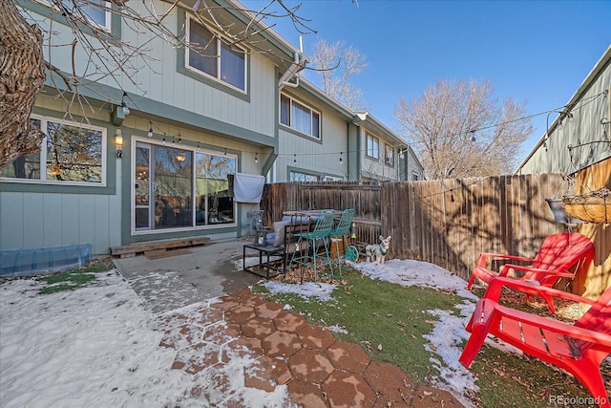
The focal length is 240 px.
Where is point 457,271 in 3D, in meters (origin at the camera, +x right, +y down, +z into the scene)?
(2.77, 1.23, 4.34)

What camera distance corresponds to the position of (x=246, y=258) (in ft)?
17.1

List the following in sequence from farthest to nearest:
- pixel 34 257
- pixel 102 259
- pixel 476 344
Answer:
pixel 102 259
pixel 34 257
pixel 476 344

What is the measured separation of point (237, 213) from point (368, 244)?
4.29 metres

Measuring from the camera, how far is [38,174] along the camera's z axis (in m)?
4.47

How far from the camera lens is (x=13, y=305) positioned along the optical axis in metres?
2.84

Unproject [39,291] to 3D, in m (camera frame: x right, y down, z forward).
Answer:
(-3.59, 1.18, 3.22)

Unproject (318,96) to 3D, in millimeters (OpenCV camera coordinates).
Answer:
(499, -4137, 9250)

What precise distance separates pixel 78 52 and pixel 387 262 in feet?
23.1

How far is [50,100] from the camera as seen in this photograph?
450cm

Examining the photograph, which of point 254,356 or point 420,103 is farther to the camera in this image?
point 420,103

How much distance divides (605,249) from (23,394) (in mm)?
5561

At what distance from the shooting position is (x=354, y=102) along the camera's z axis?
15945 millimetres

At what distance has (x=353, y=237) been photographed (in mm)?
5637

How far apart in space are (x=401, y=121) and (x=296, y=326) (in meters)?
15.2

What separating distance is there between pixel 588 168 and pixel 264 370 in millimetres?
4578

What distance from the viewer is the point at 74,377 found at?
5.85ft

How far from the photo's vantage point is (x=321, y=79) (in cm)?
1534

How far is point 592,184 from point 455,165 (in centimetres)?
1209

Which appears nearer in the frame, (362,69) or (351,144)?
(351,144)

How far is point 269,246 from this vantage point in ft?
13.7

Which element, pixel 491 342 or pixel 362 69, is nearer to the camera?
pixel 491 342

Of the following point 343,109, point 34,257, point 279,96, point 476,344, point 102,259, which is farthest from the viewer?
point 343,109
